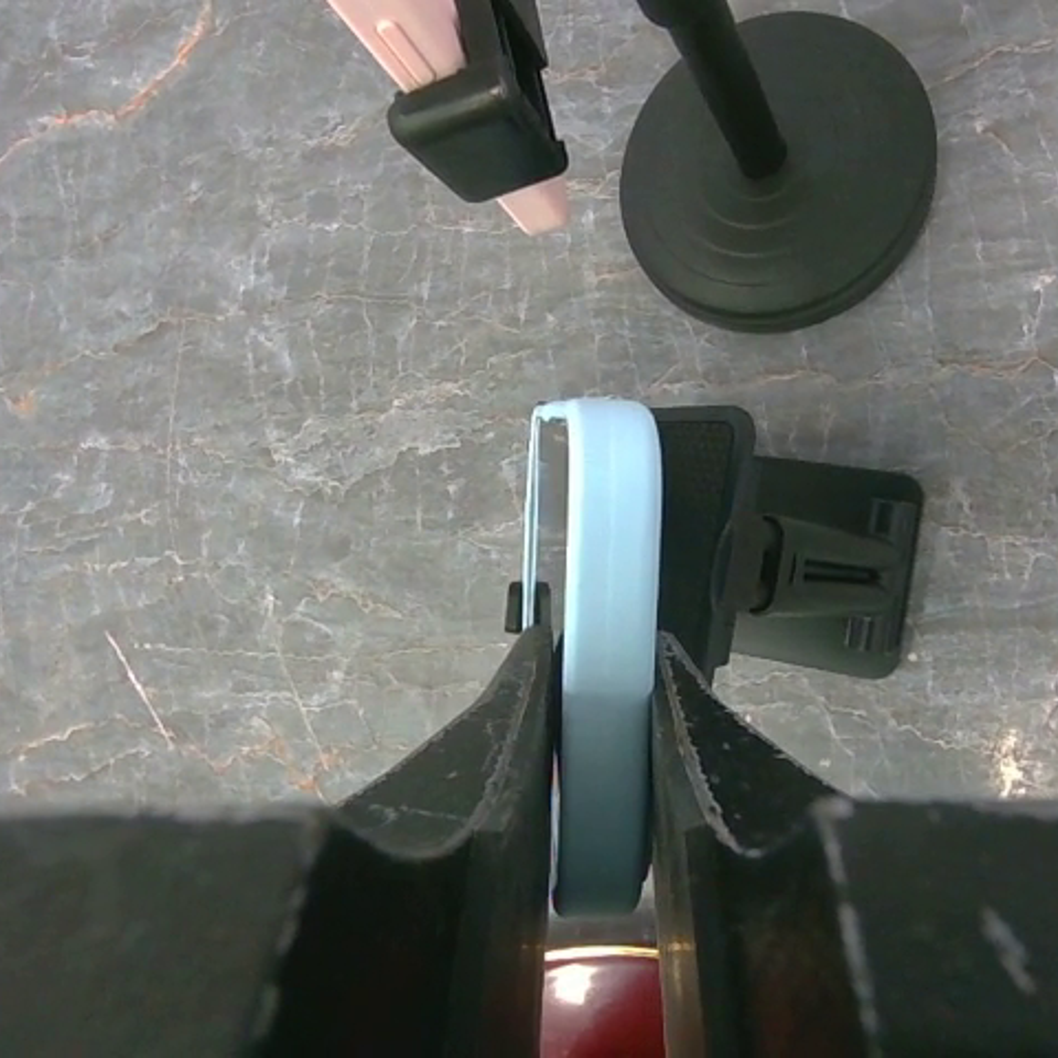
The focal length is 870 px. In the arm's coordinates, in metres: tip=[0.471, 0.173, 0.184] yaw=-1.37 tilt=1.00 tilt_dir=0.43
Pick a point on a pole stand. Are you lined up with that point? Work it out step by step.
Pole stand: pixel (787, 247)
Where the gripper would land if lowered vertically: (766, 629)
Offset right in the image ~ 0.014 m
Offset up in the image ~ 0.130 m
Image right, in the arm's axes = (cos(yaw), sin(yaw)) = (cos(-1.37), sin(-1.37)) = (0.199, -0.980)
Image up, in the arm's axes = (-sin(yaw), cos(yaw)) = (0.980, 0.199)
Move = offset right * image right + offset up * image up = 0.014 * (0.199, -0.980) + 0.130 * (0.980, 0.199) = (0.130, 0.012) m
New position = tip + move = (0.471, 0.173) + (0.130, 0.012) = (0.601, 0.185) m
Length of the move = sqrt(0.130**2 + 0.012**2) = 0.131 m
Lined up (within 0.02 m)? 0.131 >= 0.02, so no
